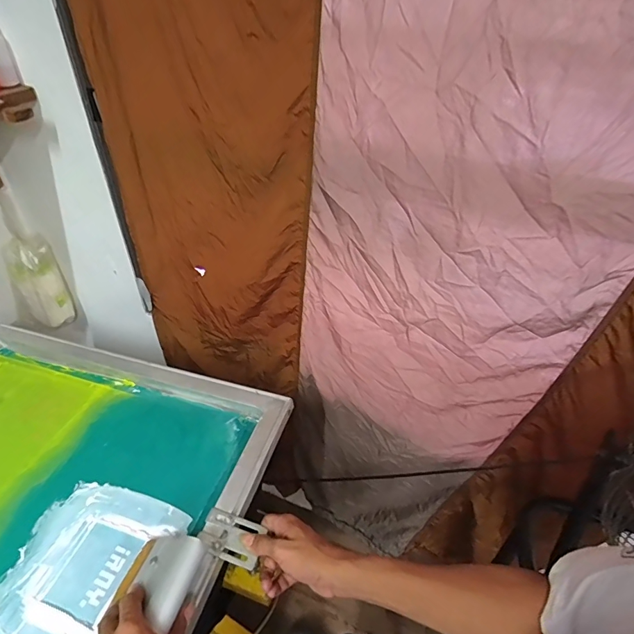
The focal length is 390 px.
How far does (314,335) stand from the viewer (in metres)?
0.79

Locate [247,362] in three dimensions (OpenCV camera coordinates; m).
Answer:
(-0.176, 0.118, 0.967)

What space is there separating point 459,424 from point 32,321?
1043 mm

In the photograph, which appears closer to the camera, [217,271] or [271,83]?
[271,83]

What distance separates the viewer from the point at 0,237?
0.89m

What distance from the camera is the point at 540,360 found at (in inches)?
23.20

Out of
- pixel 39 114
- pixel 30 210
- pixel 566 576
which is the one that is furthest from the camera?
pixel 30 210

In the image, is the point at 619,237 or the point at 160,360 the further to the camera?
the point at 160,360

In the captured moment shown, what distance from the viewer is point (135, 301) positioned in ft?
3.19

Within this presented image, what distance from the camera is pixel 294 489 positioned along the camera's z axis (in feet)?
3.93

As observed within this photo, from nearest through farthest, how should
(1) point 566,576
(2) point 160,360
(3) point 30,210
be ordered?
1. (1) point 566,576
2. (3) point 30,210
3. (2) point 160,360

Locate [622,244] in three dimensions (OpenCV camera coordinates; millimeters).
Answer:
(343, -79, 481)

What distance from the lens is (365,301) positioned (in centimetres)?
68.0

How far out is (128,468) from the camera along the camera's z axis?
560 millimetres

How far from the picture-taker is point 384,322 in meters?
0.68

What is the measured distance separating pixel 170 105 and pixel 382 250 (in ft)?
1.36

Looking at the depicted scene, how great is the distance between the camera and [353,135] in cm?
55.6

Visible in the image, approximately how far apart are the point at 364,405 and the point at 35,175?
2.896 feet

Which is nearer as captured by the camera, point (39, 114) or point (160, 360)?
point (39, 114)

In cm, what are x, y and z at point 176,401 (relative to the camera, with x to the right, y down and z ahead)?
(-24.2, 14.7, 65.0)

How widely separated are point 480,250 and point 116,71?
0.62 metres

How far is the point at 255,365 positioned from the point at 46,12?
0.74 metres

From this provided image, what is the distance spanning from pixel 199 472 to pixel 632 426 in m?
0.61
